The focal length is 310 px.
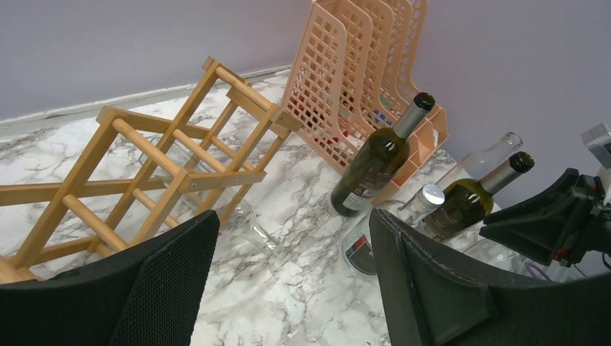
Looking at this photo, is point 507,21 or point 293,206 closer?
point 293,206

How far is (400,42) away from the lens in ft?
2.378

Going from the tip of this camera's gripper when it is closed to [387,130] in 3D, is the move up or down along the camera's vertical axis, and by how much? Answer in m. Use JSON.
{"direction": "up", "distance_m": 0.092}

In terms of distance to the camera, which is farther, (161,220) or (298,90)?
(298,90)

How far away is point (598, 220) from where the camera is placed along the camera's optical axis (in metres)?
0.323

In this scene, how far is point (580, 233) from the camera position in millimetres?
337

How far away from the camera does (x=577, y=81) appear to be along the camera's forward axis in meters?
0.623

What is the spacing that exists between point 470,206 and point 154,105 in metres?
0.632

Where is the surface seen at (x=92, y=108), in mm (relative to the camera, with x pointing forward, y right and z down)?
(605, -423, -134)

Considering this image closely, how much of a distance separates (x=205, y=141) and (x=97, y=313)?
49.2 centimetres

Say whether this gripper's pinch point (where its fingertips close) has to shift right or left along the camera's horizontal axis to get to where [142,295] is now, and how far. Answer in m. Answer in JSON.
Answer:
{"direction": "left", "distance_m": 0.035}

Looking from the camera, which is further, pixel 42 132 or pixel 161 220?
pixel 42 132

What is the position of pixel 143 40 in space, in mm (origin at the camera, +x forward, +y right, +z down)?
(579, -308, -256)

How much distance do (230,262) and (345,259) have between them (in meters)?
0.197

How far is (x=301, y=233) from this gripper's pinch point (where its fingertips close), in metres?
0.442

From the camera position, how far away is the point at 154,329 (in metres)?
0.086

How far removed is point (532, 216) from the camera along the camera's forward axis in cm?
36.9

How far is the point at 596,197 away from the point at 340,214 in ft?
1.283

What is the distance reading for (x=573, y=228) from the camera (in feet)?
1.106

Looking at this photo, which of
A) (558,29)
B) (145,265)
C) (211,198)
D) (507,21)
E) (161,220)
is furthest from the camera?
(507,21)

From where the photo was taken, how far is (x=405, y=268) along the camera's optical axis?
0.329 feet

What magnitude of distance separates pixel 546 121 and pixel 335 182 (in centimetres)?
49.2

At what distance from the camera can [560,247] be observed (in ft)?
1.151

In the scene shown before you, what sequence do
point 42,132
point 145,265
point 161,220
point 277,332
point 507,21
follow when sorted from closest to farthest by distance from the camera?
point 145,265 < point 161,220 < point 277,332 < point 42,132 < point 507,21

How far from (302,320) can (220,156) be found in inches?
13.45

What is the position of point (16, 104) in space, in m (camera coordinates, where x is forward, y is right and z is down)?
(0.535, -0.507, -0.125)

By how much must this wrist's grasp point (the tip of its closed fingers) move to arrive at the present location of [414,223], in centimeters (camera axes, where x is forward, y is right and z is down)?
(29.6, 15.9, 4.7)
